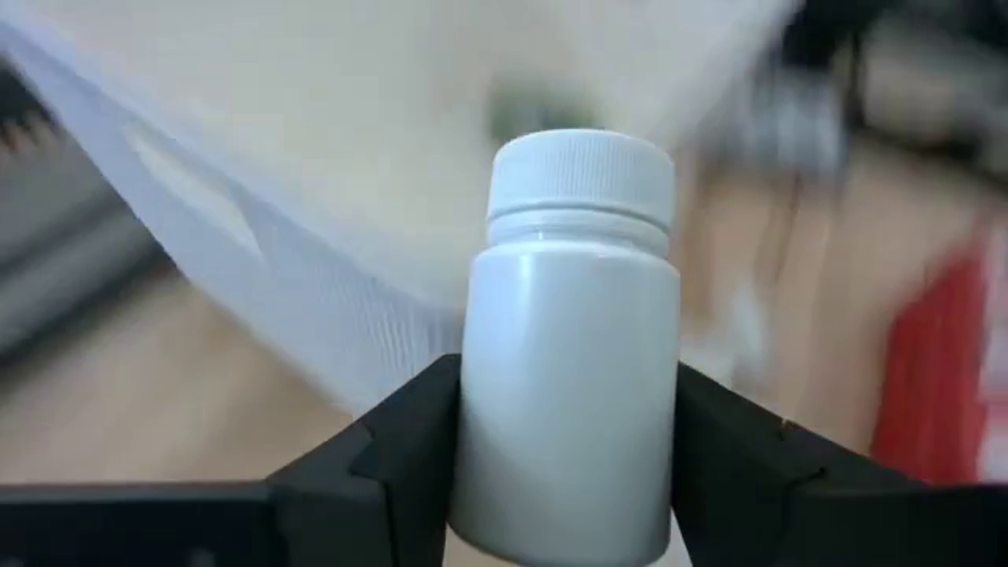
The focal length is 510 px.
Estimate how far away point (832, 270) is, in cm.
47.7
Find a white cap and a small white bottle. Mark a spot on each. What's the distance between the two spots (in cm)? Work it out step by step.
White cap: at (600, 170), depth ≈ 8.6 cm
Small white bottle: at (572, 315), depth ≈ 8.1 cm
Offset across the image ≈ 2.5 cm
Depth offset = 8.6 - 8.1 = 0.5 cm
Total distance = √(offset across the image² + depth offset²) = √(2.5² + 0.5²) = 2.5 cm
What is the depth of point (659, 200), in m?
0.090
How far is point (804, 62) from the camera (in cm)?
57.8
